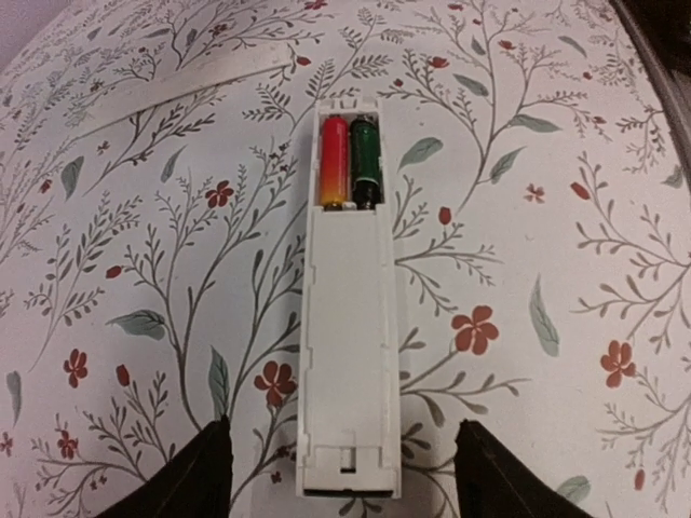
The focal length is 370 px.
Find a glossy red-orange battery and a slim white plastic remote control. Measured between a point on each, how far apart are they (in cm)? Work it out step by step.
Glossy red-orange battery: at (334, 162), depth: about 13.4 cm
Slim white plastic remote control: at (346, 345), depth: about 10.3 cm
Offset in the image plane: about 6.0 cm
Depth offset = 13.4 - 10.3 = 3.1 cm
Total distance = sqrt(offset in the image plane^2 + depth offset^2) = sqrt(6.0^2 + 3.1^2) = 6.8 cm
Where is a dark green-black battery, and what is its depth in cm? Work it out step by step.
Location: (364, 162)
Edges: (350, 163), (379, 161)
Size in the image = sqrt((379 - 350)^2 + (163 - 161)^2) = 29 px
Real size: about 1.0 cm
Distance from the camera = focal length * real size / size in the image = 370 * 1.0 / 29 = 12.8 cm
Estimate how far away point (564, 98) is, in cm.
17.2
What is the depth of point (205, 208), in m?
0.158
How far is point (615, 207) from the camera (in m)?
0.140
